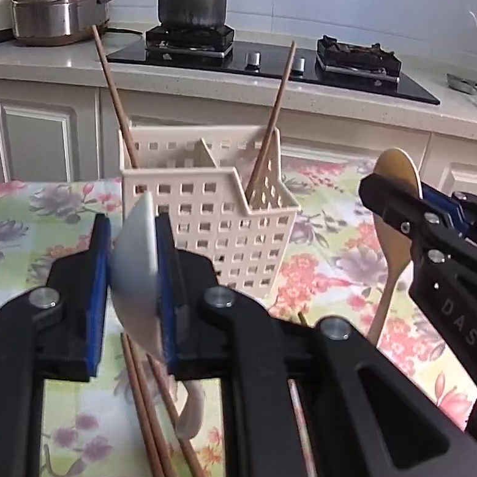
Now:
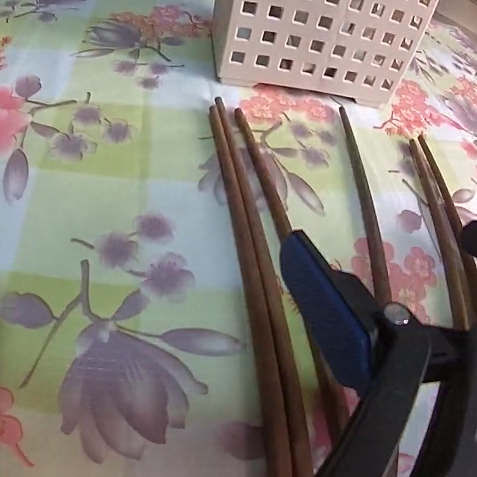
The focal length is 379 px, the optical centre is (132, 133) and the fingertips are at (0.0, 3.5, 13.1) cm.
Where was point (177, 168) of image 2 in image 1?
[99, 381]
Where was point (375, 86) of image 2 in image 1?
[254, 286]
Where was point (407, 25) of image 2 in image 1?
[271, 241]
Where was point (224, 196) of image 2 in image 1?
[131, 397]
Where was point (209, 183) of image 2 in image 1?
[121, 389]
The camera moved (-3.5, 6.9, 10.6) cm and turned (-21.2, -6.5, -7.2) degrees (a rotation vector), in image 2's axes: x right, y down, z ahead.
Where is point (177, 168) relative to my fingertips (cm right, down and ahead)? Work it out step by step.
Match in image 1: (99, 381)
Lens distortion: too large to triangulate
Depth by eye ≈ 19.7 cm
Right of the camera = (x - centre x) · depth / focal length = (177 - 132) · 19.7 / 379 = 2.3 cm
Down from the camera = (y - centre y) · depth / focal length = (168 - 133) · 19.7 / 379 = 1.8 cm
From the fingertips = (right, down, depth) - fingertips = (2.3, 1.8, 19.7) - (0.0, 3.5, 13.1) = (2.3, -1.7, 6.6) cm
Is that point where the fingertips would close? no
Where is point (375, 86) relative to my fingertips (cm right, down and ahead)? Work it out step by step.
Match in image 1: (254, 286)
Lens distortion: too large to triangulate
Depth by eye ≈ 23.2 cm
Right of the camera ≈ 17.6 cm
Down from the camera ≈ -3.4 cm
From the fingertips = (right, down, depth) - fingertips = (17.6, -3.4, 23.2) - (0.0, 3.5, 13.1) = (17.6, -6.9, 10.1) cm
Is that point where the fingertips would close? no
